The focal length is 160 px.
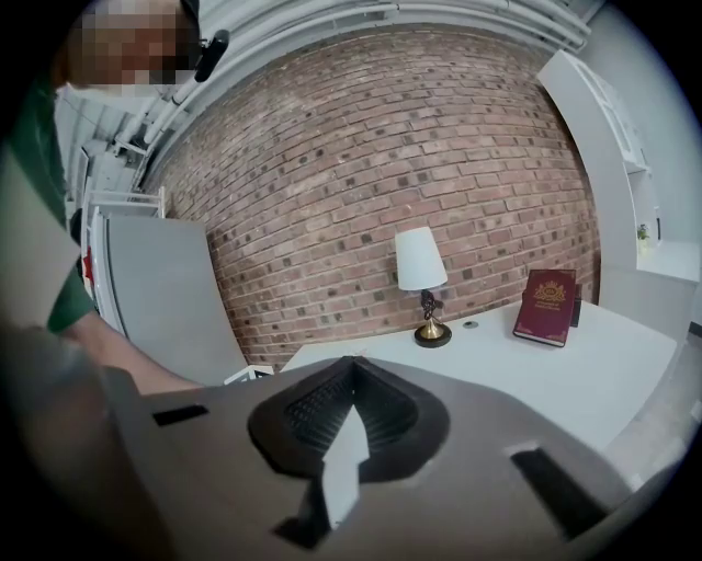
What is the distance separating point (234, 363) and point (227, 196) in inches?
35.07

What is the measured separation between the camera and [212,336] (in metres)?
0.625

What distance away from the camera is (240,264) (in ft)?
2.506

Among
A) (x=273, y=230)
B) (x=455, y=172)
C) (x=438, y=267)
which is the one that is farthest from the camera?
(x=273, y=230)

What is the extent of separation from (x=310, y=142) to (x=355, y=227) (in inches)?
17.62

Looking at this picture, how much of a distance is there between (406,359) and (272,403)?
0.517m

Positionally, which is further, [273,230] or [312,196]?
[273,230]

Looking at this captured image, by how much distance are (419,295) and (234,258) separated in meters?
0.923

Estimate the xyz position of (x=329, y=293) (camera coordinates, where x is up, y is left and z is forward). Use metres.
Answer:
(-0.077, 0.102, 0.699)

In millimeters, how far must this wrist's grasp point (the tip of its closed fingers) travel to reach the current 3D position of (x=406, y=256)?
422

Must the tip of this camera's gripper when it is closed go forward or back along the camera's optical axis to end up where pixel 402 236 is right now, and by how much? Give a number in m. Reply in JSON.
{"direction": "forward", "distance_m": 0.374}

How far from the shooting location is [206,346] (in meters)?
0.580

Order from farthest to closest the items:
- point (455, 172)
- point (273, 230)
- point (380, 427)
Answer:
1. point (273, 230)
2. point (455, 172)
3. point (380, 427)

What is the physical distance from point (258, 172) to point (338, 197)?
1.481 ft

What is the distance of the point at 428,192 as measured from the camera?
22.39 inches

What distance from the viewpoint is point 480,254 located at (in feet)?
1.861

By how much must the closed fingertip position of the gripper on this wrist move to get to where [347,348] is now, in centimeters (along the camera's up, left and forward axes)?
(-24.8, 1.8, 53.2)

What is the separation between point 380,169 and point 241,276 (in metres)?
0.833

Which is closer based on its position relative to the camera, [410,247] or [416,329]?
[410,247]

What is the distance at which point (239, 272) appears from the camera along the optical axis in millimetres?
772

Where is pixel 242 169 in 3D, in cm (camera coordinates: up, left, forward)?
(55.4, 57.7, 68.3)

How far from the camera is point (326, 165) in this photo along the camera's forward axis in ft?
2.025

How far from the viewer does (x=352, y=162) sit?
0.598 m

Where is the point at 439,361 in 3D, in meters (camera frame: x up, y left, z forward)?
(-0.250, -0.249, 0.418)

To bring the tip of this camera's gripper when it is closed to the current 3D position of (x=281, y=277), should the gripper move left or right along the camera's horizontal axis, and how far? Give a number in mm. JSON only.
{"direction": "left", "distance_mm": 326}

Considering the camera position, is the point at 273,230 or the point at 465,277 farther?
the point at 273,230

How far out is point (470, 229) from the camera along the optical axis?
56.2 centimetres
